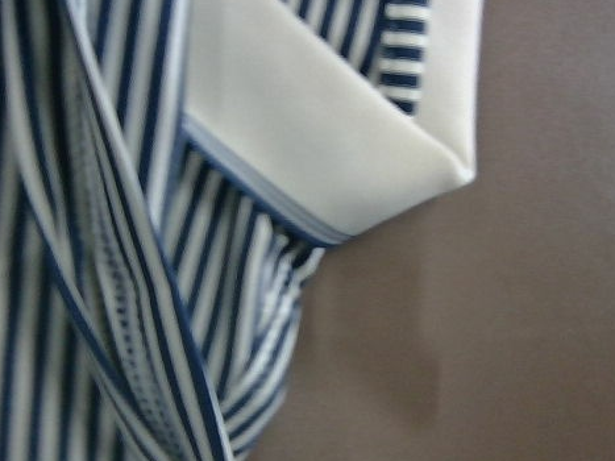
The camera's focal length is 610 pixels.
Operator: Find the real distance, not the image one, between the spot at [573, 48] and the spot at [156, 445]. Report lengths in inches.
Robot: About 6.2 in.
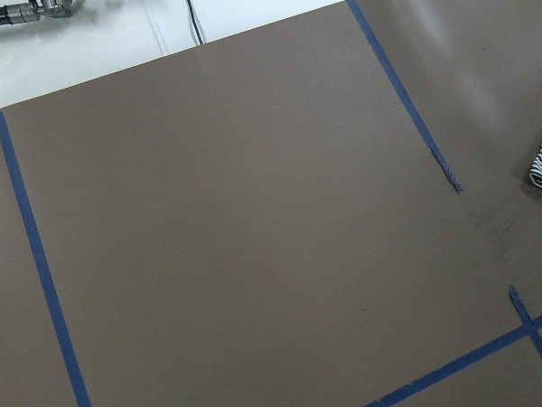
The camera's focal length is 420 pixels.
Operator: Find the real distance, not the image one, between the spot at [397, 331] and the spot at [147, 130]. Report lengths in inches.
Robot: About 12.3 in.
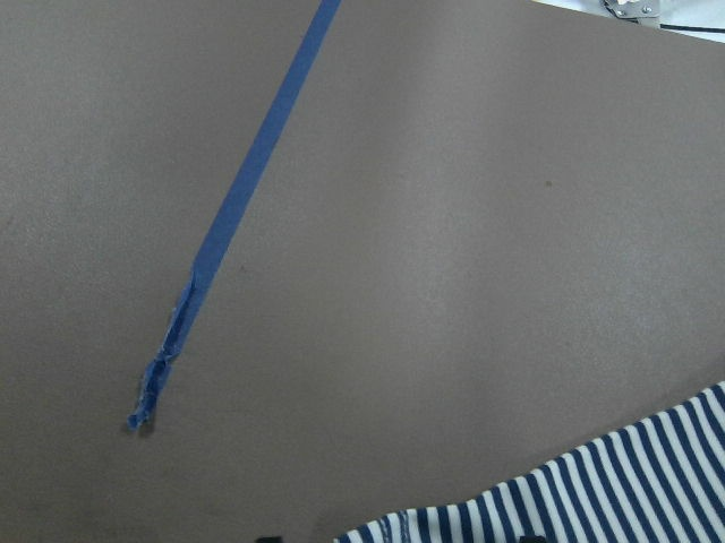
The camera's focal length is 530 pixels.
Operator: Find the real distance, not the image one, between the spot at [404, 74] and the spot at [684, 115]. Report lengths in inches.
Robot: About 5.2 in.
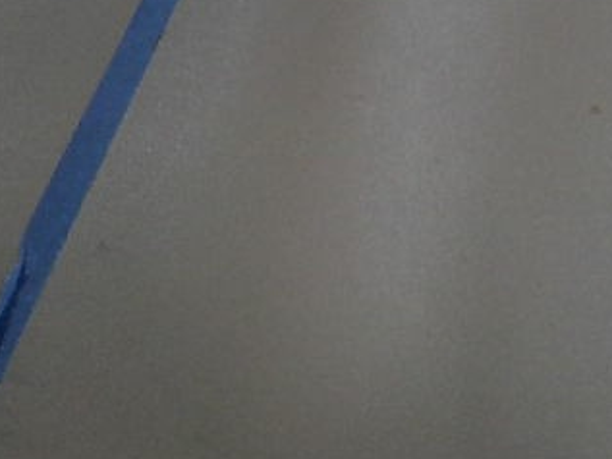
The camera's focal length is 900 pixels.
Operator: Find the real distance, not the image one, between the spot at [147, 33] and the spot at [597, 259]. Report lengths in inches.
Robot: About 5.2 in.
